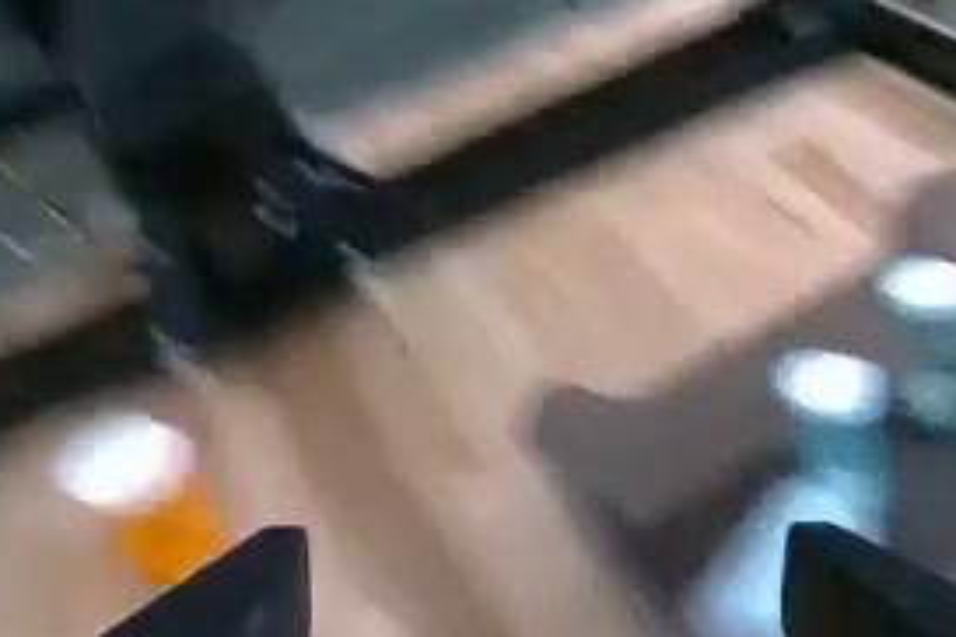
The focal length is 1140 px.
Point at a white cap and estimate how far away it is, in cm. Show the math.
Pixel: (124, 467)
Endpoints: (102, 508), (147, 417)
Span in pixels = √((147 - 102)² + (508 - 417)²) = 102 px
Physical span ≈ 4.1 cm
Distance = focal length · physical span / span in pixels = 1140 · 4.1 / 102 = 45.8 cm
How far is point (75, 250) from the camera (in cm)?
70.3
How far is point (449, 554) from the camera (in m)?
0.45
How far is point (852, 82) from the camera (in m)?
0.61
